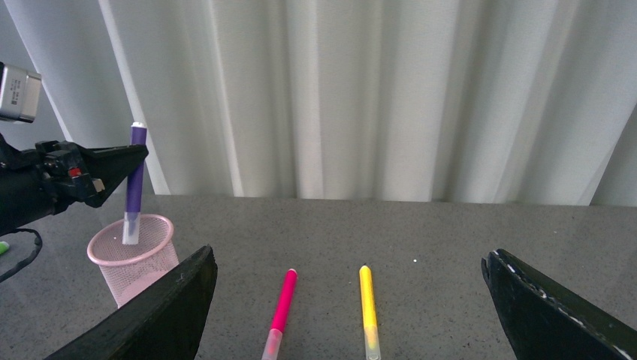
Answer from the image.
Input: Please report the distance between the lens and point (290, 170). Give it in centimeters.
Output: 64.5
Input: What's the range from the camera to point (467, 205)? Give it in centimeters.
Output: 61.5
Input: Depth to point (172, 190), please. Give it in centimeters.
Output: 65.4
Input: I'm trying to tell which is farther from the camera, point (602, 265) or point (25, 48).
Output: point (25, 48)
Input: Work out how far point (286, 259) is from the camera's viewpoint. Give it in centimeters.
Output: 48.6
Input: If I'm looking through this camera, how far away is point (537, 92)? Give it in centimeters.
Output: 51.5
